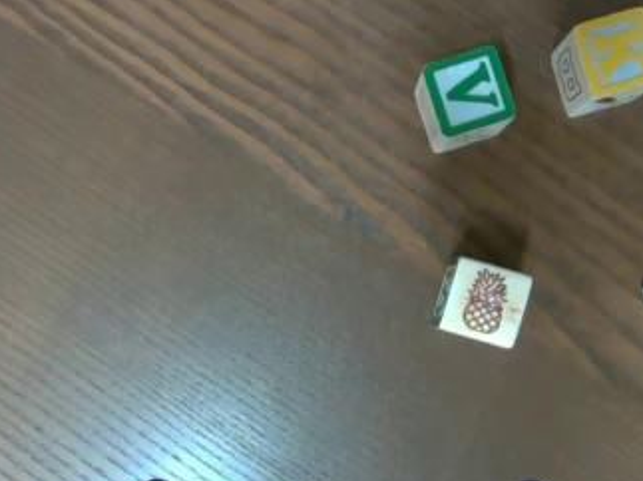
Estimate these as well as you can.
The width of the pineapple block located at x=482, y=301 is 3.3 centimetres.
